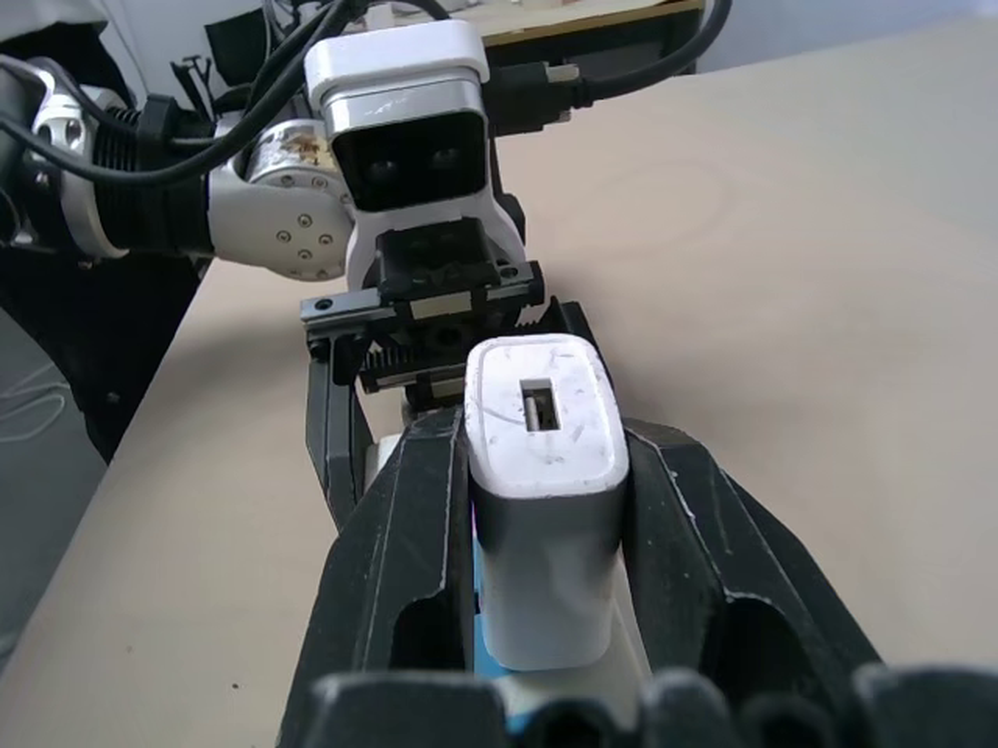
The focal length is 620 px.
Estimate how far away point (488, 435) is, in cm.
9.0
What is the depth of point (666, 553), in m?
0.07
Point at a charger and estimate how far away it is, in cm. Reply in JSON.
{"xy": [546, 466], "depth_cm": 8.4}
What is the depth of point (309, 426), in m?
0.17
